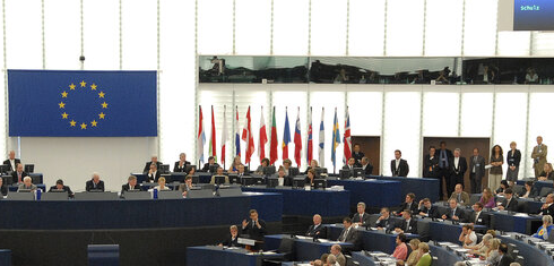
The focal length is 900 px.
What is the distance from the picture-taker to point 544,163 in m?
27.9

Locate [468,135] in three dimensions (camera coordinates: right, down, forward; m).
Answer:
(6.76, 0.08, 32.03)

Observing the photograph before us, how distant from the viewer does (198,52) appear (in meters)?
31.5

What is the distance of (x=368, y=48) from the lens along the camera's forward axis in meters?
31.9

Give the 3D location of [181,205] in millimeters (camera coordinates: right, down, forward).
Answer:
(-2382, 1804, 22346)

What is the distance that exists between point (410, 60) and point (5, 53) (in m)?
14.0

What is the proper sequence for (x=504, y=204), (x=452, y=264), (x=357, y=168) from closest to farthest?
(x=452, y=264), (x=504, y=204), (x=357, y=168)

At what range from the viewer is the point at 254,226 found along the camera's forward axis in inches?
848

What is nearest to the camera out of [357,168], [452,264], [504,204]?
[452,264]

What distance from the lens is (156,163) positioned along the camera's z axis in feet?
87.7

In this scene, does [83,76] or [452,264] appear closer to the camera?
[452,264]

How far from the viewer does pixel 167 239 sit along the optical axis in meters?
22.2

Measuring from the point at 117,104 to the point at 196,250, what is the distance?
983cm

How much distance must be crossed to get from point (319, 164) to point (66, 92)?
8.77 meters

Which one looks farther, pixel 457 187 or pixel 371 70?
pixel 371 70

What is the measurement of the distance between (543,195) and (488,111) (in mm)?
8593

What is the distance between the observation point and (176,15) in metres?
31.4

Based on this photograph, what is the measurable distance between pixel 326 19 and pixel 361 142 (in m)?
4.49

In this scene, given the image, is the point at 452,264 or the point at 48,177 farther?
the point at 48,177

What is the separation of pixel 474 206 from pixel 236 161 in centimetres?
816

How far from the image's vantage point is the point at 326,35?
3185cm

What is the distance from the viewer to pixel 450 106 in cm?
3191

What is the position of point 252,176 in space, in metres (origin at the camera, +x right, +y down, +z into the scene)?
(-0.70, 1.24, 26.01)
